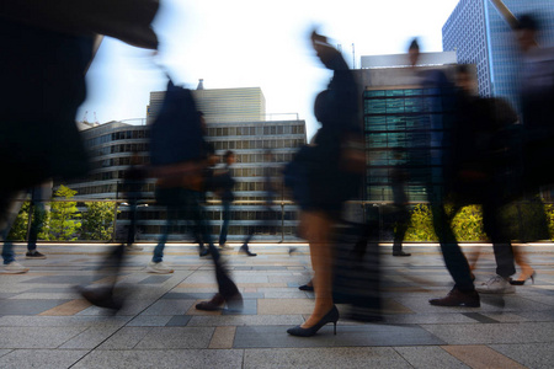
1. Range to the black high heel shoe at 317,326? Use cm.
219.6 centimetres.
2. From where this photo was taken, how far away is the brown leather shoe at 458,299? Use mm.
2873 millimetres.
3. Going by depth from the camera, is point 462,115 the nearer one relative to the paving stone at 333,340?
Yes.
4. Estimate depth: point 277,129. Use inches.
69.0 inches.
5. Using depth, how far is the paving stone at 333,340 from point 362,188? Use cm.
81.8 centimetres.
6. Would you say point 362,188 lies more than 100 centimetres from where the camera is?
Yes.
